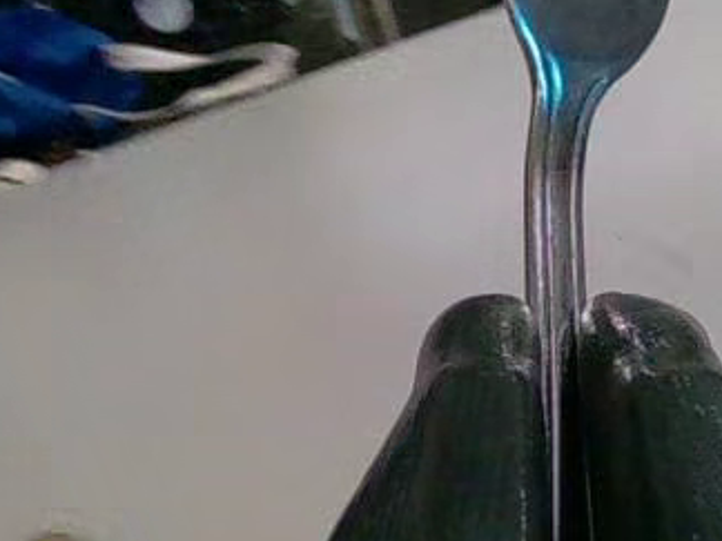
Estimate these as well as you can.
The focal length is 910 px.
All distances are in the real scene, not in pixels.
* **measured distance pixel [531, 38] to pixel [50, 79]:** 81.1 cm
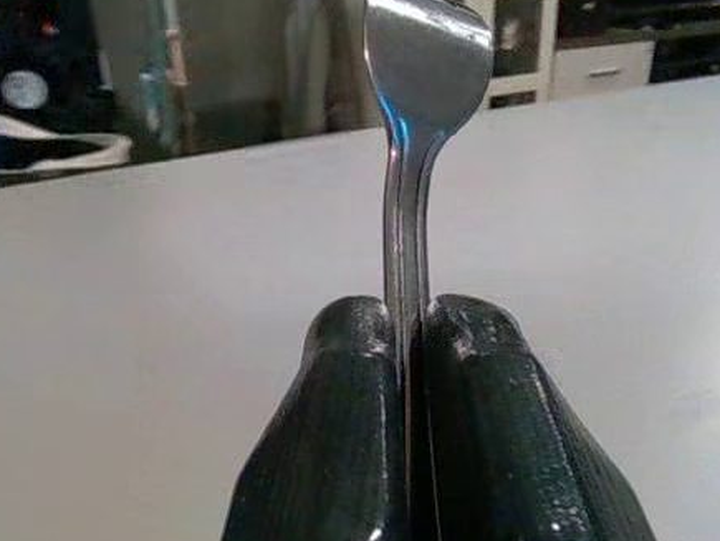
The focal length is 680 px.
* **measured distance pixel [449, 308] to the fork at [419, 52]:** 5.1 cm
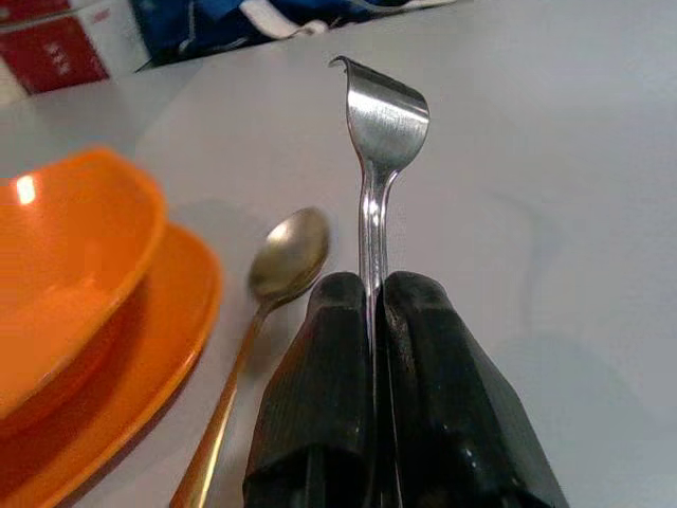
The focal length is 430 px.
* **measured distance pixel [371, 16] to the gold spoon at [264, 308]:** 61.5 cm
